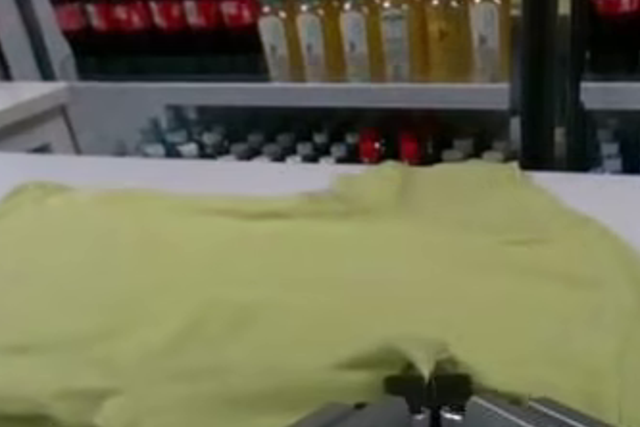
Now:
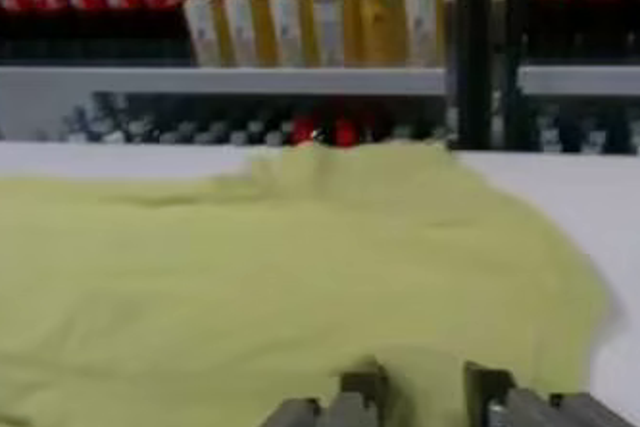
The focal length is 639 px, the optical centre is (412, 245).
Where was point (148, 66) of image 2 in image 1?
[224, 81]
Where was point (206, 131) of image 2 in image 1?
[274, 142]
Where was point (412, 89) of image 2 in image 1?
[475, 103]
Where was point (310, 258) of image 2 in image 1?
[397, 272]
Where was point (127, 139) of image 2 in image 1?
[200, 150]
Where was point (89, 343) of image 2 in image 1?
[205, 345]
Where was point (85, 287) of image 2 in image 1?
[196, 295]
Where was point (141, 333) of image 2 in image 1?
[250, 338]
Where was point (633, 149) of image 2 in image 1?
out of view
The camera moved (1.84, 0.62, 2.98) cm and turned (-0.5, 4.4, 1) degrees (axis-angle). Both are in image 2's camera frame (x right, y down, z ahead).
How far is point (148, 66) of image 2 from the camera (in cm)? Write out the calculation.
In image 1: (224, 81)
Lens distortion: small
With the camera's turn undone = (224, 81) rotated by (0.5, -4.4, -1) degrees = (166, 74)
Shift in x = 166 − 148 = 18 px
Pixels from centre = 166 − 412 = -246 px
Depth = (focal length × move right − pixels from centre × move ahead) / shift = (639 × 1.84 − (-246) × 2.98) / 18 = (1175.76 − (-733.08)) / 18 = 1908.84 / 18 = 106.0 cm
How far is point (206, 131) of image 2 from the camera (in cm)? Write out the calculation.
In image 1: (274, 142)
Lens distortion: small
With the camera's turn undone = (274, 142) rotated by (0.5, -4.4, -1) degrees = (220, 137)
Shift in x = 220 − 206 = 14 px
Pixels from centre = 220 − 412 = -192 px
Depth = (focal length × move right − pixels from centre × move ahead) / shift = (639 × 1.84 − (-192) × 2.98) / 14 = (1175.76 − (-572.16)) / 14 = 1747.92 / 14 = 124.9 cm
